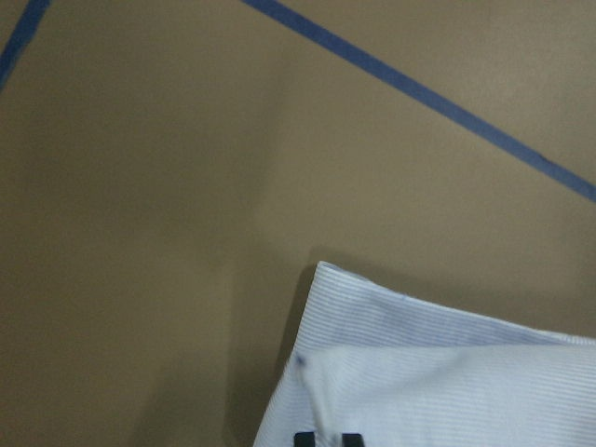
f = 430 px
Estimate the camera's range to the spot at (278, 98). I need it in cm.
24.5 cm

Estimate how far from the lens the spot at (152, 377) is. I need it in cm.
23.6 cm

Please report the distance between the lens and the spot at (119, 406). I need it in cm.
23.3 cm

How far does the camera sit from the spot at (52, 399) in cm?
22.7 cm

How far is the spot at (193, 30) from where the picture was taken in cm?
23.7 cm

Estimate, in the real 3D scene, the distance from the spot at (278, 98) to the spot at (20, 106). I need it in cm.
13.5 cm

